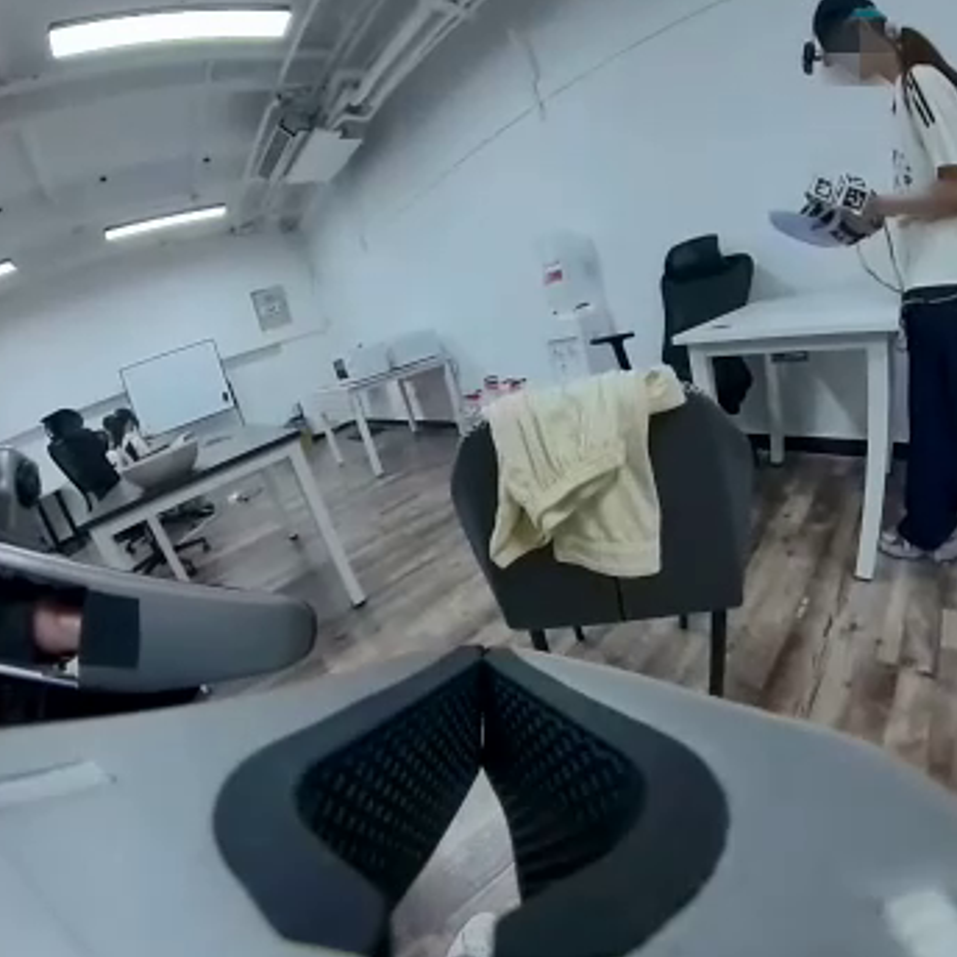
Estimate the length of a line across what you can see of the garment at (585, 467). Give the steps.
True span ≈ 20.6 cm
Opposite edges: (585, 379), (585, 566)
Apparent span = 566 - 379 = 187 px
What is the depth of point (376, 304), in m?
4.155
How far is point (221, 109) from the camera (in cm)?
258.5
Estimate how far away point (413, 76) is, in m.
2.625
